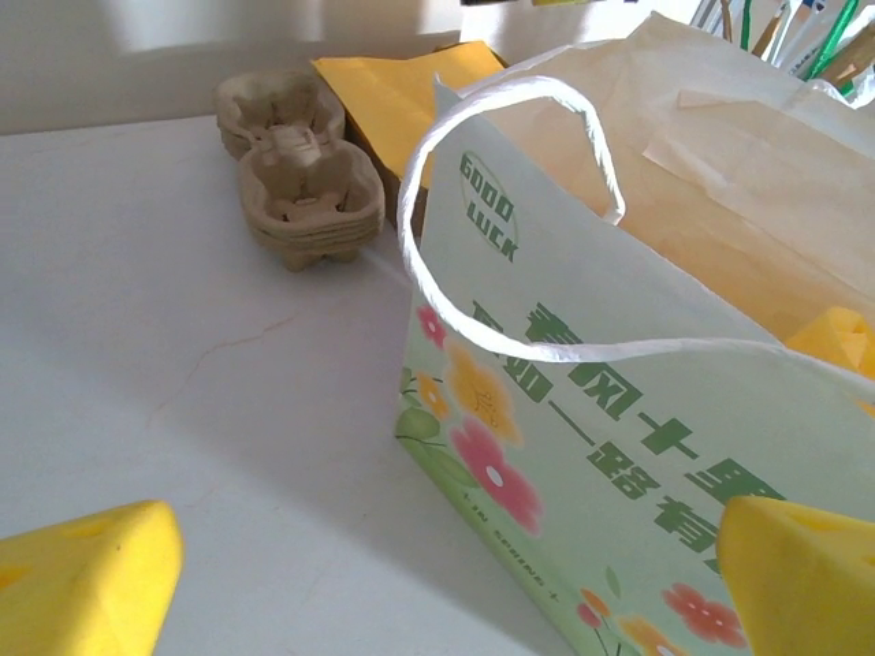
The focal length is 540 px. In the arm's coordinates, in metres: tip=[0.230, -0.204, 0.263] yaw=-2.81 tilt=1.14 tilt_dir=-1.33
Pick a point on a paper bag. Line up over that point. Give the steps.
Paper bag: at (547, 451)
Where the gripper would land: below the picture
Gap right in the picture ~ 0.057 m
Gap up in the picture ~ 0.063 m
Picture right, in the arm's axes = (cos(yaw), sin(yaw)) = (cos(-2.81), sin(-2.81)) = (-0.946, -0.326)
Picture up, in the arm's axes = (-sin(yaw), cos(yaw)) = (0.326, -0.946)
Move = gap right * picture right + gap up * picture up = 0.057 * (-0.946, -0.326) + 0.063 * (0.326, -0.946) = (-0.033, -0.078) m
Target = tip + move = (0.230, -0.204) + (-0.033, -0.078) = (0.197, -0.282) m
Length of the move = sqrt((-0.033)**2 + (-0.078)**2) = 0.085 m
Lined up to begin with (within 0.02 m)? 0.085 >= 0.02, so no
